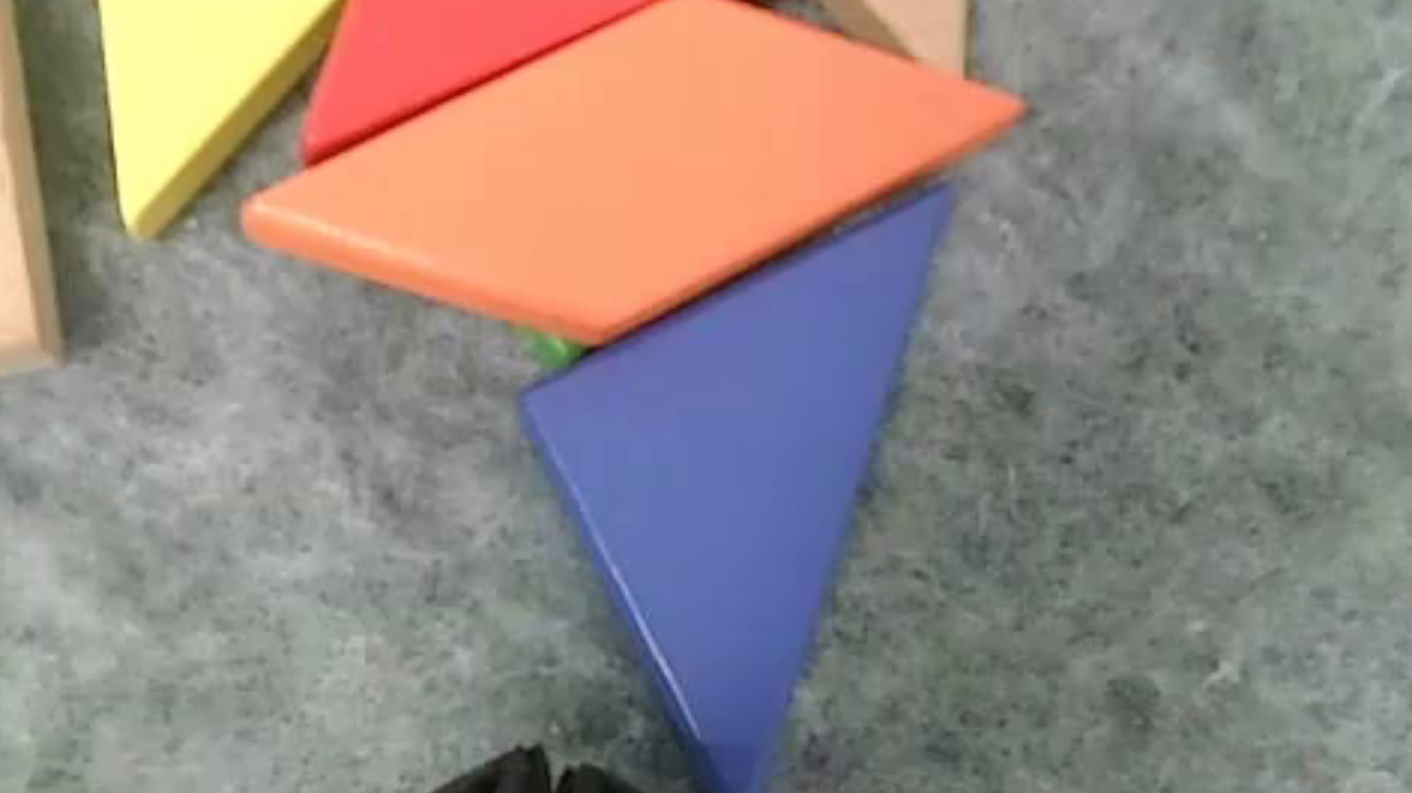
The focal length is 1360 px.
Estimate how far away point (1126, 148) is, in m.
0.148
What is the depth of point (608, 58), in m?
0.126
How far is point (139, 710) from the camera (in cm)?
13.2
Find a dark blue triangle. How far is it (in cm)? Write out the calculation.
Pixel: (734, 495)
Endpoints: (522, 405), (852, 511)
Apparent size = √((852 − 522)² + (511 − 405)²) = 347 px
Physical size ≈ 3.3 cm
Depth = focal length × physical size ÷ apparent size = 1360 × 3.3 ÷ 347 = 12.9 cm
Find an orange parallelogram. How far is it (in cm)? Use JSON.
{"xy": [629, 166], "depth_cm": 12.5}
